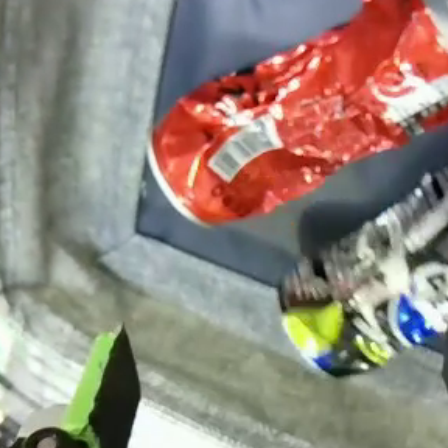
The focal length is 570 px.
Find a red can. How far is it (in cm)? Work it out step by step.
Location: (315, 106)
Edge pixels: (280, 53), (338, 168)
Size in pixels = sqrt((338 - 280)^2 + (168 - 53)^2) = 129 px
True size: about 4.7 cm
Distance = focal length * true size / size in pixels = 570 * 4.7 / 129 = 20.8 cm
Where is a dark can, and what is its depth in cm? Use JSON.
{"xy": [423, 260], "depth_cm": 20.0}
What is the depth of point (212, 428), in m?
0.221
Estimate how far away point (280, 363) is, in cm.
27.4
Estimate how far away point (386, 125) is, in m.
0.184
